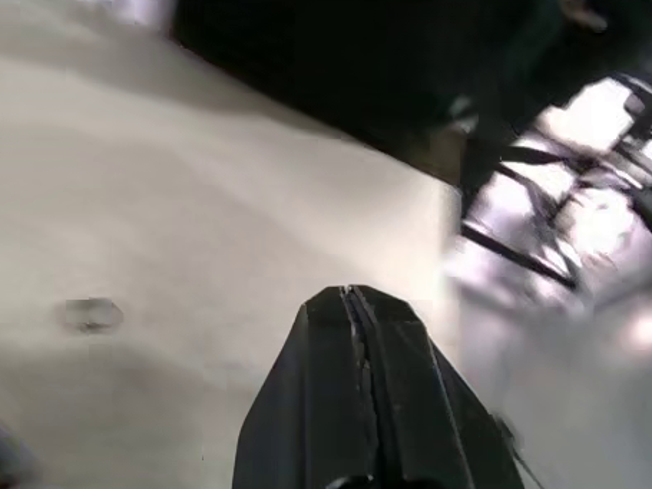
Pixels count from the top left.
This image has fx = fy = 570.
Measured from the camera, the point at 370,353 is 7.5 cm away.
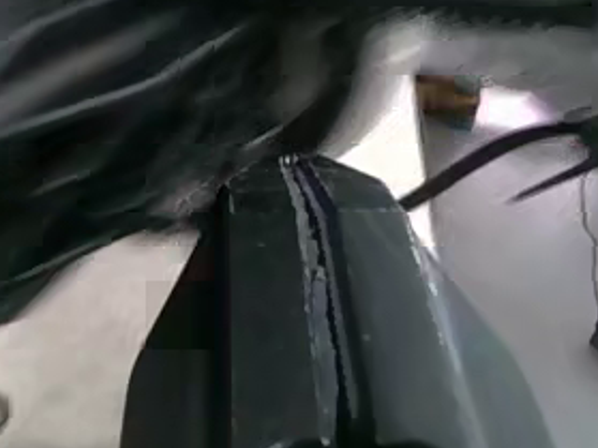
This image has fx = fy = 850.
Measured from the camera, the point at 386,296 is 6.9 cm away.
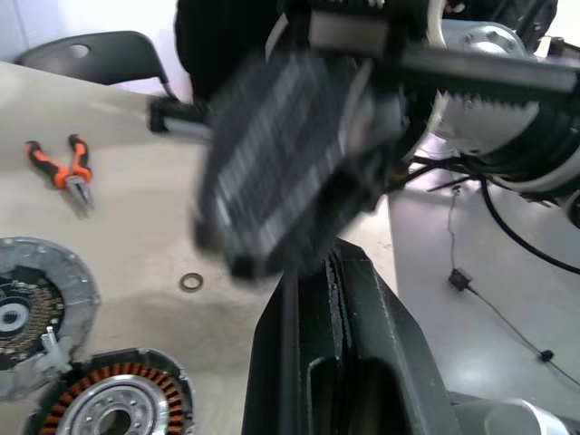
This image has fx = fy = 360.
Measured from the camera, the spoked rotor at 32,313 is 19.4 cm away.
